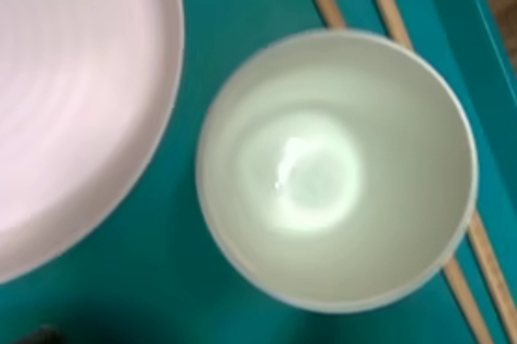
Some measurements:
Input: Is the small round white bowl near <337, 175> too wide for the jaws at an opening of 10 cm? True or false?
Output: False.
Input: With the gripper camera fixed, should the small round white bowl near <337, 175> be shifted right or left to centre it horizontally?
Output: left
